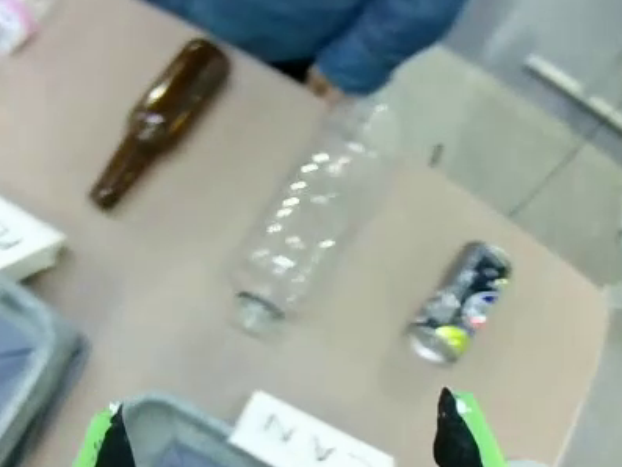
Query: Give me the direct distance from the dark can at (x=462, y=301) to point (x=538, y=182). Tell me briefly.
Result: The actual distance between the dark can at (x=462, y=301) and point (x=538, y=182) is close to 56 in.
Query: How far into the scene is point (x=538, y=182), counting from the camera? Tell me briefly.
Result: Relative to the camera, point (x=538, y=182) sits at a depth of 70 in.
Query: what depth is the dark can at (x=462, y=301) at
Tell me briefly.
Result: The dark can at (x=462, y=301) has a depth from the camera of 19 in.
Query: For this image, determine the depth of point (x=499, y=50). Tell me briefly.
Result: In camera coordinates, point (x=499, y=50) has a depth of 74 in.
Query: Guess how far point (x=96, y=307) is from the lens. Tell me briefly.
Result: Measured from the camera, point (x=96, y=307) is 18 in away.
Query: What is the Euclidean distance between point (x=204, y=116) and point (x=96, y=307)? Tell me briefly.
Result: distance from point (x=204, y=116) to point (x=96, y=307) is roughly 8 in
